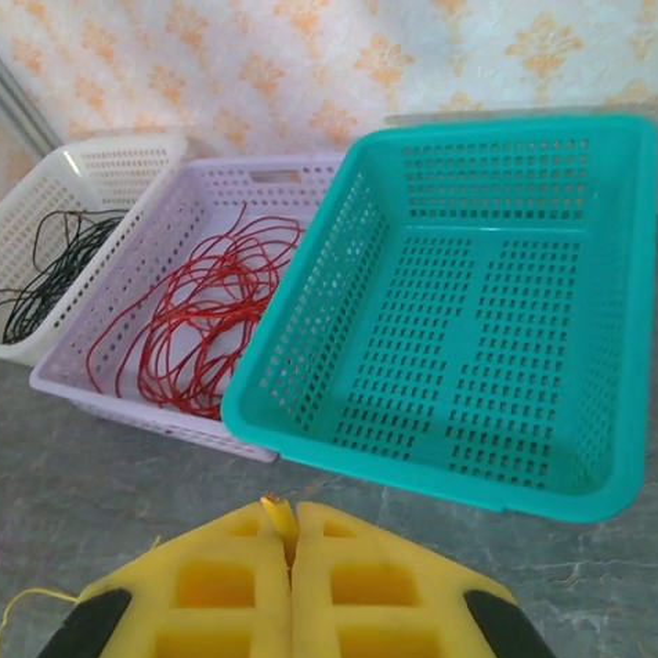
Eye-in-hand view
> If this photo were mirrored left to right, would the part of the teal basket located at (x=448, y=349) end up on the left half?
yes
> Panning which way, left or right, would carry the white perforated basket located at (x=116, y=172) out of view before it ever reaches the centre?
right
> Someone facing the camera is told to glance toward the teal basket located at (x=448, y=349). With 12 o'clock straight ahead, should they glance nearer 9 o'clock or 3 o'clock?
9 o'clock
